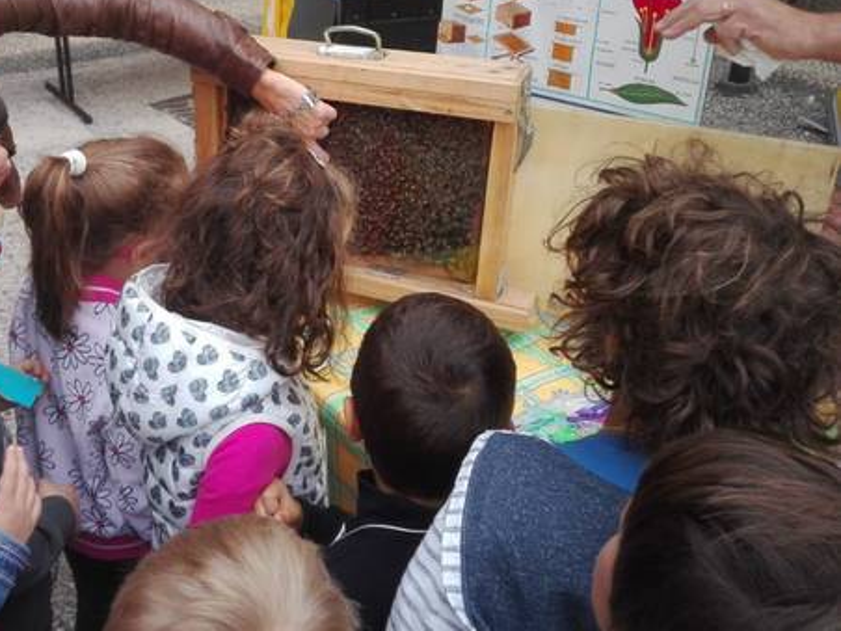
Calculate the distance from the wooden frame of hive at (427, 97) to the black metal case at (367, 4). Use m.
That's roughly 0.43 meters.
how far away is the child with curly brown hair at (235, 332) from the camera in this shot
Use m.
Somewhere near 2.04 meters.
I'd like to know the width of the wooden frame of hive. Use m.
It's about 0.46 meters across.
Can you estimate how wide the child with curly brown hair at (235, 332) actually is (m)?
I'd estimate 0.31 meters.
